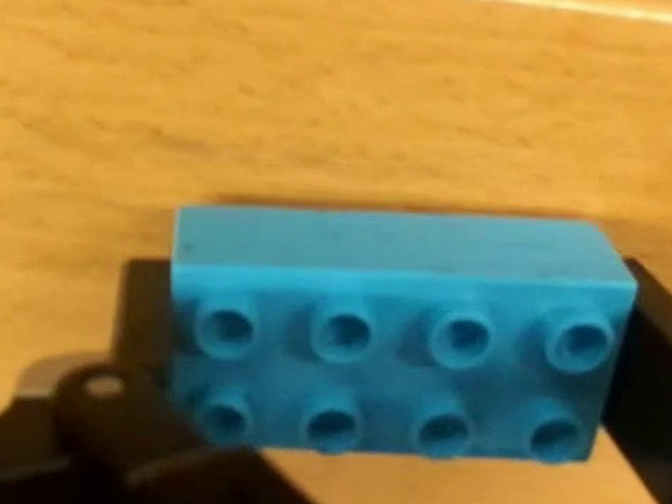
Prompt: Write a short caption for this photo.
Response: A toy brick between dark gripper fingers over a wooden surface.

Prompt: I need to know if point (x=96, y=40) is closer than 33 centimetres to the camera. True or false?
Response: True.

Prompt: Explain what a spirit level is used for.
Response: A spirit level is used to check whether a surface is perfectly horizontal or vertical.

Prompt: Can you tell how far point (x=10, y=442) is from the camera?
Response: 11.3 centimetres.

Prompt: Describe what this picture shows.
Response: A blue toy building brick with round hollow studs sits between the black fingers of a gripper, above a light brown wood-grain surface.

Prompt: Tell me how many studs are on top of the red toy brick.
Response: The toy brick is blue, not red, and it has eight studs.

